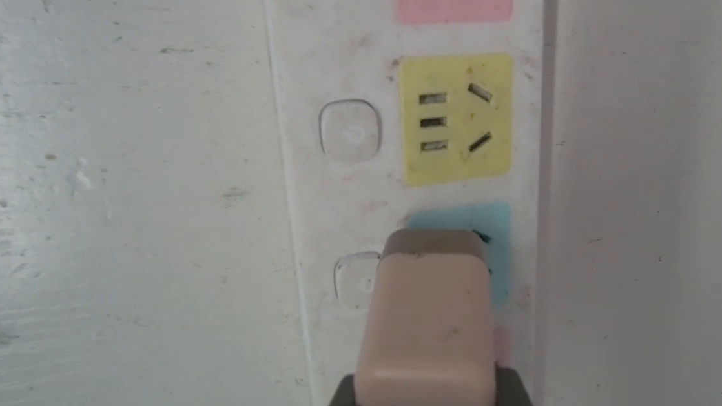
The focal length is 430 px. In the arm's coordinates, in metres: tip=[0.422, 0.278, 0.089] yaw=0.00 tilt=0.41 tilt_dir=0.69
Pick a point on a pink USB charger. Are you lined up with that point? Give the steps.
Pink USB charger: pixel (425, 317)
Where the gripper would land: (417, 398)
Error right in the image ~ -0.001 m
Error up in the image ~ 0.022 m
Image right, in the arm's axes = (cos(yaw), sin(yaw)) = (cos(0.00), sin(0.00)) = (1.000, 0.000)
Image up, in the arm's axes = (-sin(yaw), cos(yaw)) = (0.000, 1.000)
Move = error right * image right + error up * image up = -0.001 * (1.000, 0.000) + 0.022 * (0.000, 1.000) = (-0.001, 0.022) m
Goal = tip + move = (0.422, 0.278) + (-0.001, 0.022) = (0.421, 0.300) m
Distance to move = sqrt((-0.001)**2 + 0.022**2) = 0.022 m
Lined up (within 0.02 m)? 0.022 >= 0.02, so no
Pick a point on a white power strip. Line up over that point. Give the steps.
White power strip: pixel (335, 82)
Where the gripper would land: (417, 398)
Error right in the image ~ -0.008 m
Error up in the image ~ 0.061 m
Image right, in the arm's axes = (cos(yaw), sin(yaw)) = (cos(0.00), sin(0.00)) = (1.000, 0.000)
Image up, in the arm's axes = (-sin(yaw), cos(yaw)) = (0.000, 1.000)
Move = error right * image right + error up * image up = -0.008 * (1.000, 0.000) + 0.061 * (0.000, 1.000) = (-0.008, 0.061) m
Goal = tip + move = (0.422, 0.278) + (-0.008, 0.061) = (0.414, 0.339) m
Distance to move = sqrt((-0.008)**2 + 0.061**2) = 0.062 m
Lined up before the move (within 0.02 m)? 0.062 >= 0.02, so no
